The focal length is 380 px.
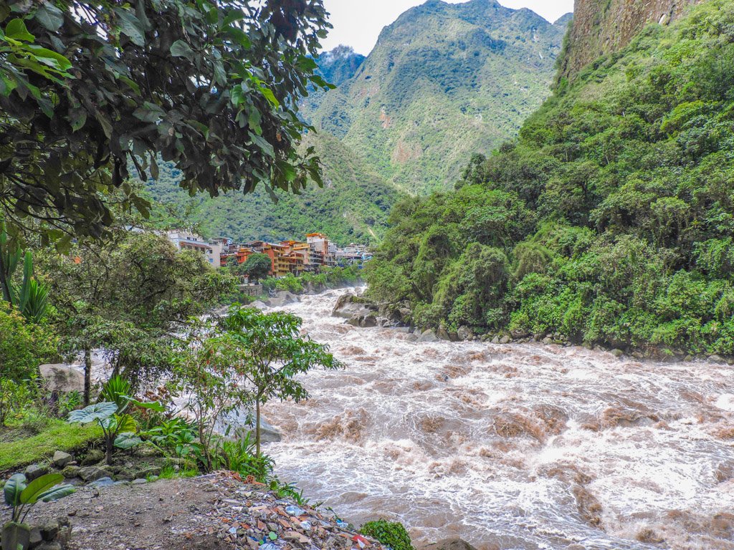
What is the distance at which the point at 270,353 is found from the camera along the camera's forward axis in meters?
4.32

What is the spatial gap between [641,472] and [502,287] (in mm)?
11886

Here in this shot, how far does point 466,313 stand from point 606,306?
563 centimetres

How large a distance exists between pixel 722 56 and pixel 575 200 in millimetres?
7790

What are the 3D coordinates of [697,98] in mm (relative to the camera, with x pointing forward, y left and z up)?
(15867, -13809, 7376)

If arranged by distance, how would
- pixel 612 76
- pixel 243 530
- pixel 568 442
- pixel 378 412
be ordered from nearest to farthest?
pixel 243 530 < pixel 568 442 < pixel 378 412 < pixel 612 76

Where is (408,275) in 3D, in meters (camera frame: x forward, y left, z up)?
(21.84, -2.37, -0.02)

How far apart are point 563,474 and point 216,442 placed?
5243 millimetres

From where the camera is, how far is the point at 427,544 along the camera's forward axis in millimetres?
3520

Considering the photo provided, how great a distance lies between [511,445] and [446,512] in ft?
8.27

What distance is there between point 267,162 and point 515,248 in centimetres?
1811

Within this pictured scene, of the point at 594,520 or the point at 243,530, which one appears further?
the point at 594,520

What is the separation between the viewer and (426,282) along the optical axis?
20656mm

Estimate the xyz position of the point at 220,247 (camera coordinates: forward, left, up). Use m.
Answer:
(39.53, 15.24, 2.87)

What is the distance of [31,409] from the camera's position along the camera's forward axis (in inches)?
207

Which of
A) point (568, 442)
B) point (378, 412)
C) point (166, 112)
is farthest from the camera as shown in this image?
point (378, 412)

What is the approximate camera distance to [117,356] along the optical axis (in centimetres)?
581

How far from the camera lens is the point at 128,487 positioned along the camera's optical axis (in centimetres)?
294

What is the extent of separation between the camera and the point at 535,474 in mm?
6031

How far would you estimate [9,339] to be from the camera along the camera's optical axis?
442 cm

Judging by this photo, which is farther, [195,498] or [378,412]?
[378,412]

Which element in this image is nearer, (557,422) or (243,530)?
(243,530)

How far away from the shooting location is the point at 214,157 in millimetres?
1393
